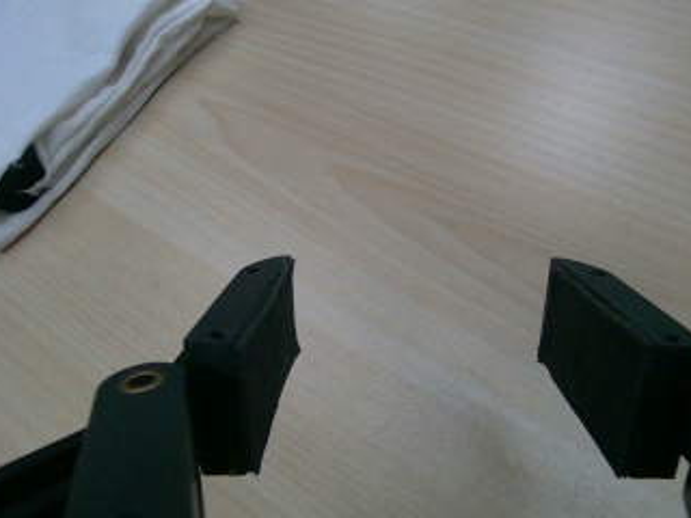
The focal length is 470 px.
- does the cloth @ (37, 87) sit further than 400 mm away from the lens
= No
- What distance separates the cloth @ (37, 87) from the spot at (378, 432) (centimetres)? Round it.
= 21
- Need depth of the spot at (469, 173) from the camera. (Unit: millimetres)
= 195
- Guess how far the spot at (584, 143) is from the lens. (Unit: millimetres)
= 198
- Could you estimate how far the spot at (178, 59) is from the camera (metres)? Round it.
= 0.25
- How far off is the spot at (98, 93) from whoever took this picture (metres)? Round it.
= 0.22
